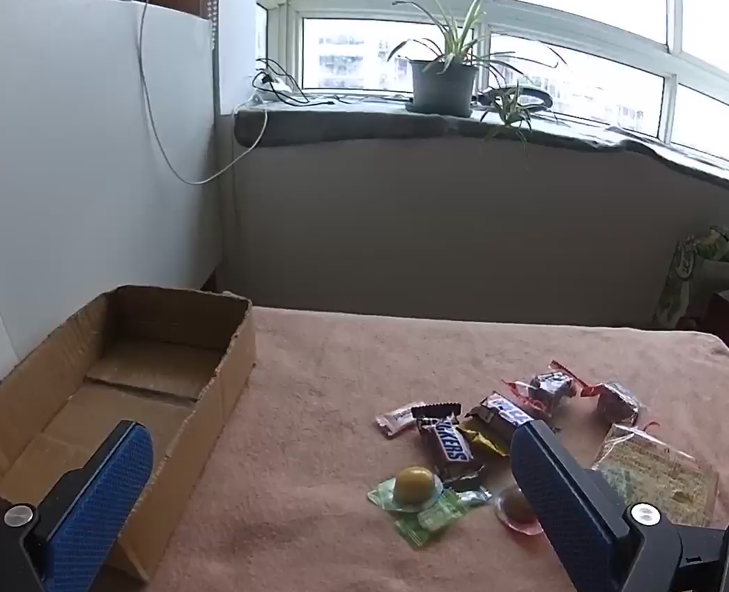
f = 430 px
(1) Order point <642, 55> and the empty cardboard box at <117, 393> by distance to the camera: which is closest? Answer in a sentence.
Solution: In the depth comparison of point <642, 55> and the empty cardboard box at <117, 393>, the closer one is the empty cardboard box at <117, 393>.
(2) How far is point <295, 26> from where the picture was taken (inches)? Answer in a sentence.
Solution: In this image, the depth of point <295, 26> is roughly 51.7 inches.
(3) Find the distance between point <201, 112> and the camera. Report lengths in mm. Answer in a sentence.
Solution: From the viewpoint of this photo, point <201, 112> is 702 millimetres away.
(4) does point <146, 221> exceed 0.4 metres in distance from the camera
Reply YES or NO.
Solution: YES
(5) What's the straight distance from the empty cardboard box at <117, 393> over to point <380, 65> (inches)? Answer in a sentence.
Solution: The Euclidean distance from the empty cardboard box at <117, 393> to point <380, 65> measures 57.4 inches.
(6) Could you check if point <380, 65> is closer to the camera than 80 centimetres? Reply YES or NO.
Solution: NO
